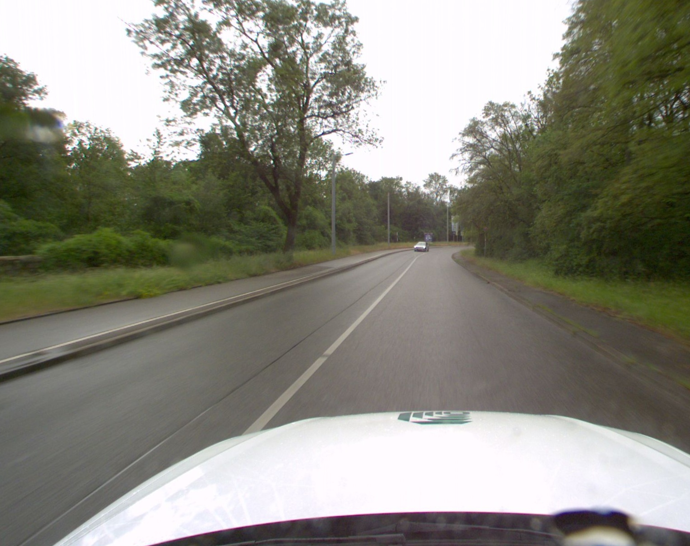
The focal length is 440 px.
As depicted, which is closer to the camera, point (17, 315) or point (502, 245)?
point (17, 315)

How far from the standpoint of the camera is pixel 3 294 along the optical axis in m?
11.3

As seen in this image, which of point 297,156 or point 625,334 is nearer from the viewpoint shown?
point 625,334

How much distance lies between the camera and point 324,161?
177ft

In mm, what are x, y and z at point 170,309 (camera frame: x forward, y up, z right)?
(11156, -785, -3868)

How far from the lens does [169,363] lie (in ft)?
21.7

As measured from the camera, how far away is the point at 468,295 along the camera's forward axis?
43.7ft

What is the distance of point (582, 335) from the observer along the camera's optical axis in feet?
21.5

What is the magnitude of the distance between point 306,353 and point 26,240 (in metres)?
33.7

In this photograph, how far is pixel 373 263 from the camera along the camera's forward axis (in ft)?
112

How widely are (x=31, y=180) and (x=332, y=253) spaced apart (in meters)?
23.6

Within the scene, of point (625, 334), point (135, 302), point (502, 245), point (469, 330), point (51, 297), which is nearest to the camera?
point (625, 334)

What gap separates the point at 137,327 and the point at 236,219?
33.5 metres

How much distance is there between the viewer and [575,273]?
15567mm

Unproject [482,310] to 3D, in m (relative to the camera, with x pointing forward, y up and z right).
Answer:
(10.05, -0.88, 3.28)

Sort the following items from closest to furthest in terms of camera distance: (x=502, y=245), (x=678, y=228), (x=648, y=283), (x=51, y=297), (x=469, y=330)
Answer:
(x=469, y=330)
(x=51, y=297)
(x=648, y=283)
(x=678, y=228)
(x=502, y=245)

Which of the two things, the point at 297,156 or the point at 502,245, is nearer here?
the point at 297,156

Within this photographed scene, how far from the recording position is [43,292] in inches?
471

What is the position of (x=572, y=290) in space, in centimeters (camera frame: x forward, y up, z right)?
(1119, -49, 625)

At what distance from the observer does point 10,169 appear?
3813cm

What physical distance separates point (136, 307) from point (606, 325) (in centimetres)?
1029

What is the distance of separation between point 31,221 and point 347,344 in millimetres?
33527

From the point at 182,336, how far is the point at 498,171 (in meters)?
29.4
